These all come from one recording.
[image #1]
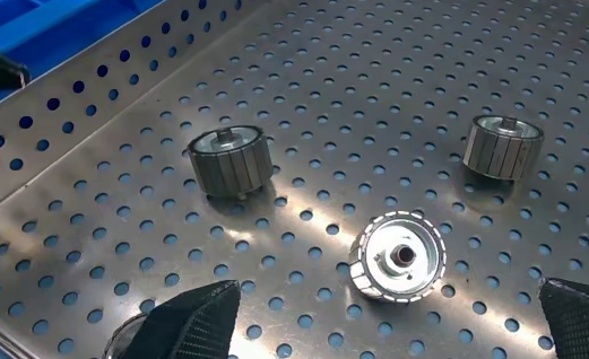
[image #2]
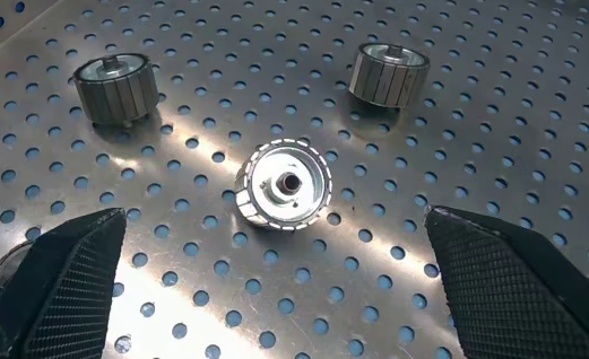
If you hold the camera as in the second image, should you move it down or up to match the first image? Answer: Up.
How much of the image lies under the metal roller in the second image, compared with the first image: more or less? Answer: More.
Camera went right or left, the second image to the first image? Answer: Left.
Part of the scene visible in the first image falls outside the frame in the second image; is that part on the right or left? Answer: Left.
